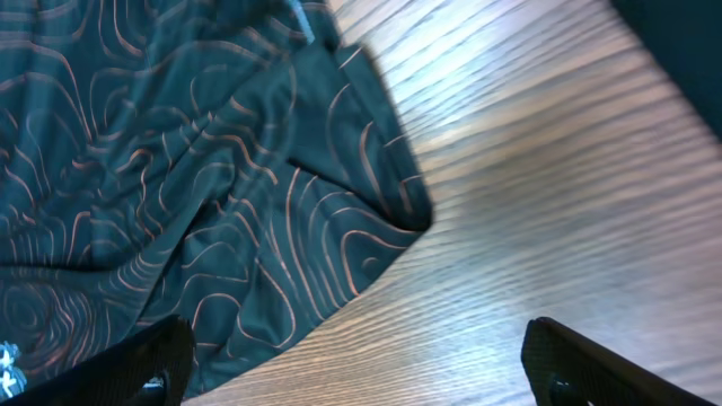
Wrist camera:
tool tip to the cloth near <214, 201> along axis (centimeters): 15.4
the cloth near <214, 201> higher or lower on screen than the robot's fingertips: higher
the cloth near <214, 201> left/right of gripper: left
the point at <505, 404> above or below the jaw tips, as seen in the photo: below
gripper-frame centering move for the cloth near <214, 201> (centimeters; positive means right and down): -9.8, 3.2
